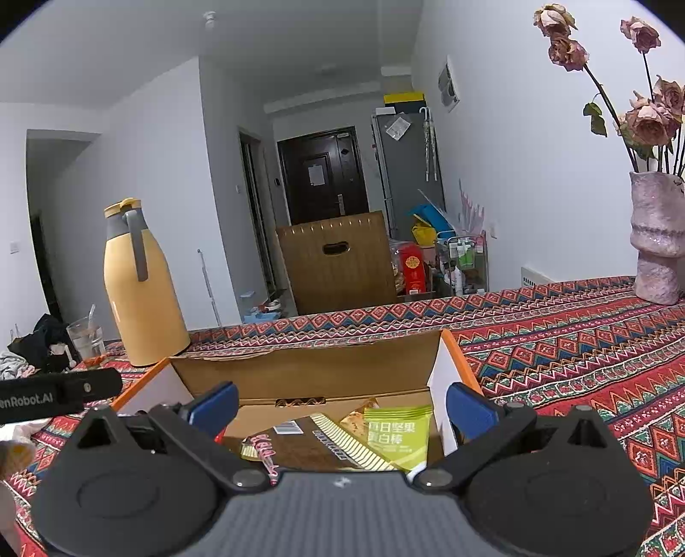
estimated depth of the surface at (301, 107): 13 ft
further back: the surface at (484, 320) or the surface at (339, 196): the surface at (339, 196)
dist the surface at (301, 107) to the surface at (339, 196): 5 ft
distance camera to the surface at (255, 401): 1 ft
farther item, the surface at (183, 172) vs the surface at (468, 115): the surface at (183, 172)
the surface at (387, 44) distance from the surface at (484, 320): 11 ft
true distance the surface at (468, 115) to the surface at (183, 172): 8 ft
